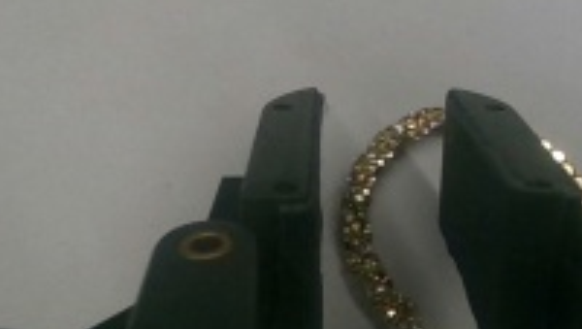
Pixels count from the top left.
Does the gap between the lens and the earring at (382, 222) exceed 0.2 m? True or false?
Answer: False
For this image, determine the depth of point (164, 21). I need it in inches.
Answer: Point (164, 21) is at a depth of 5.1 in.
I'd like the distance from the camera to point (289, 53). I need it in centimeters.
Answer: The camera is separated from point (289, 53) by 12.7 cm.
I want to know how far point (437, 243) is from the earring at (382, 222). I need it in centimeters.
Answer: Measured point to point, point (437, 243) and the earring at (382, 222) are 1.0 cm apart.
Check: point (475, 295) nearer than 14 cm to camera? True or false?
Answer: True
